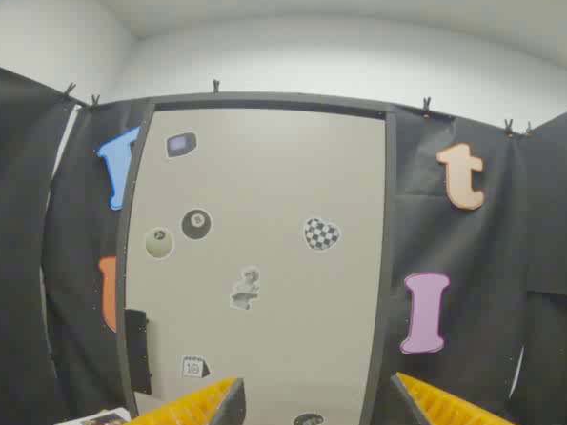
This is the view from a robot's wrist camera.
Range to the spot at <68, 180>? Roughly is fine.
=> 108 cm from the camera.
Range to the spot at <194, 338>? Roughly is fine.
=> 39 cm from the camera.
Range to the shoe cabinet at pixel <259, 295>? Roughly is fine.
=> 39 cm from the camera.
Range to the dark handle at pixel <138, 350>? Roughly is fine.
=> 39 cm from the camera.
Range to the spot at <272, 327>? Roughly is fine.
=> 38 cm from the camera.
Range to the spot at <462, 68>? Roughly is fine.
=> 126 cm from the camera.
